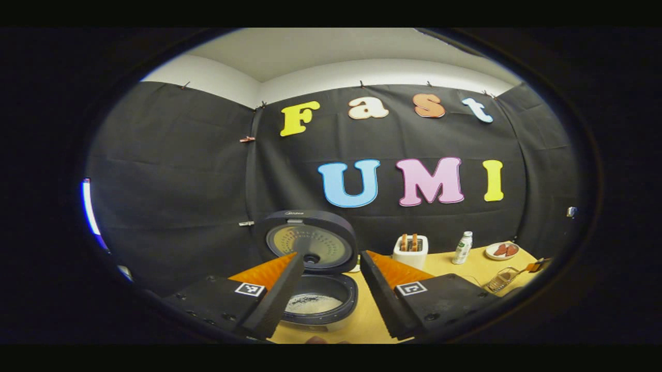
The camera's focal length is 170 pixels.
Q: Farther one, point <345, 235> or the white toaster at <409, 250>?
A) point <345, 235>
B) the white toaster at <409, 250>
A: B) the white toaster at <409, 250>
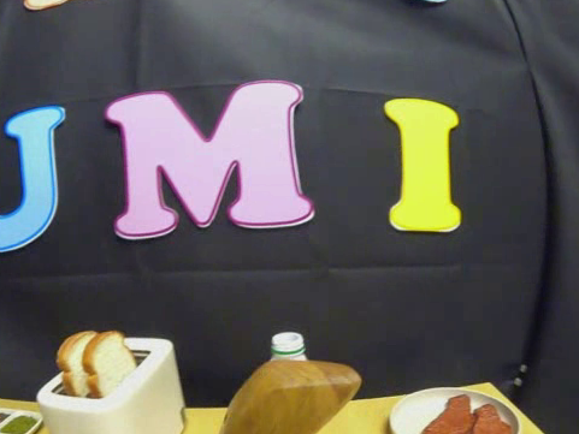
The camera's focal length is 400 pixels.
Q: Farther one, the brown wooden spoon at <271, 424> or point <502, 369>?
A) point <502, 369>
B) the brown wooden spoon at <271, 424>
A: A) point <502, 369>
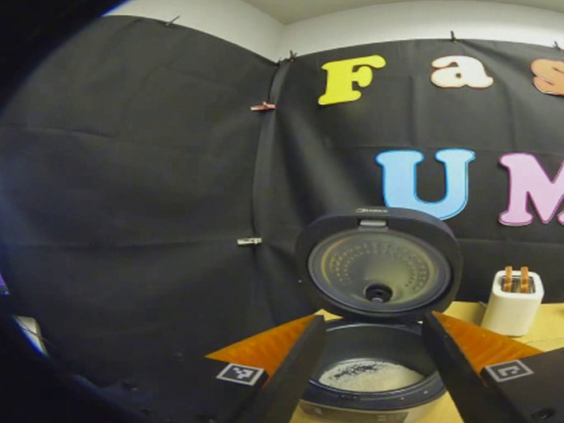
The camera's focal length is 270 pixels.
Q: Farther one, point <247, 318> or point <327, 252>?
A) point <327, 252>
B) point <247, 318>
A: B) point <247, 318>
